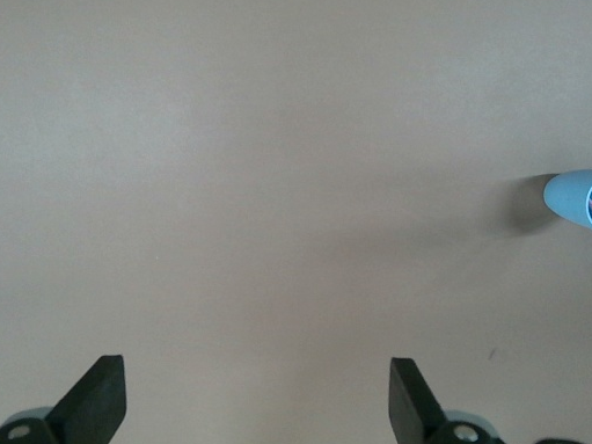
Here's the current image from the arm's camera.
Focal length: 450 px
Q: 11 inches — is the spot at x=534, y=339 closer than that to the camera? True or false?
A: False.
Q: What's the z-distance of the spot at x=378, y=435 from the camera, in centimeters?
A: I'd estimate 66.9 centimeters.
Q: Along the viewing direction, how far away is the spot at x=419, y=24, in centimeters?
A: Depth: 58.2 centimeters.
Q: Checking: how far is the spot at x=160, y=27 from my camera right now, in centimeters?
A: Depth: 56.3 centimeters.
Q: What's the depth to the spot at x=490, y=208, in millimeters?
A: It's roughly 625 millimeters from the lens.
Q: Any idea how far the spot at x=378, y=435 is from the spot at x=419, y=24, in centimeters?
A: They're about 58.0 centimeters apart.
